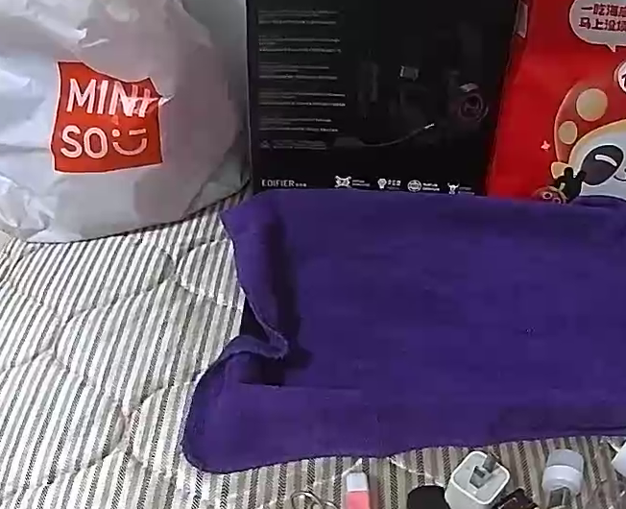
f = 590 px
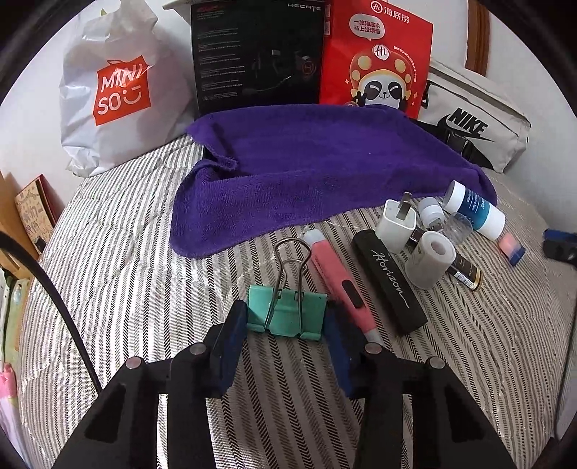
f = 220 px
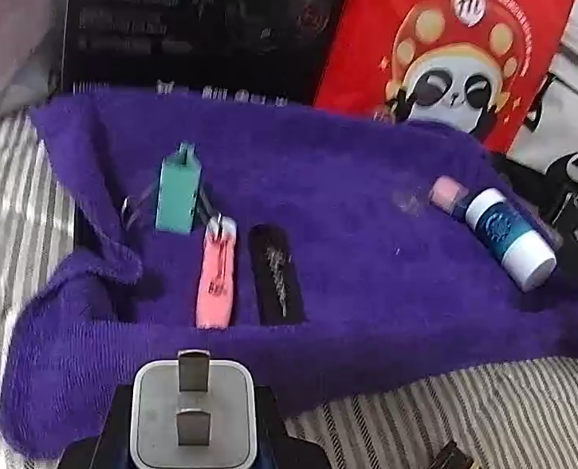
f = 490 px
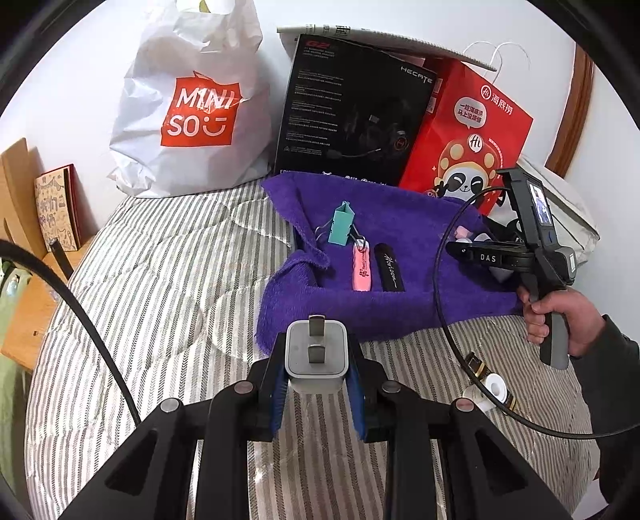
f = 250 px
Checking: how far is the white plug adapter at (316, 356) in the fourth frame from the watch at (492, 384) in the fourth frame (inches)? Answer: Approx. 6.4 inches.
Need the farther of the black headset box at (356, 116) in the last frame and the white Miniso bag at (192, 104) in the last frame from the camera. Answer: The black headset box.
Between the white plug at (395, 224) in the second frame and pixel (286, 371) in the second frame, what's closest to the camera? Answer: Pixel (286, 371) in the second frame.
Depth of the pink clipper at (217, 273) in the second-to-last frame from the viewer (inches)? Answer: Approx. 9.1 inches.
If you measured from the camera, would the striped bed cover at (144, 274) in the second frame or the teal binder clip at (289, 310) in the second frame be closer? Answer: The teal binder clip.
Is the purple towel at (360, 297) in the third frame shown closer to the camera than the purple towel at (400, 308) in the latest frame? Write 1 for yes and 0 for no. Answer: 0
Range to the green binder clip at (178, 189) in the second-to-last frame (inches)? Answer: Approx. 9.7 inches.
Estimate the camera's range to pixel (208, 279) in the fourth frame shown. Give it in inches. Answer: Approx. 8.1 inches.
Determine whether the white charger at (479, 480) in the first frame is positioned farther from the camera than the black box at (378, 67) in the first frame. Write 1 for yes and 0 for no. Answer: 0
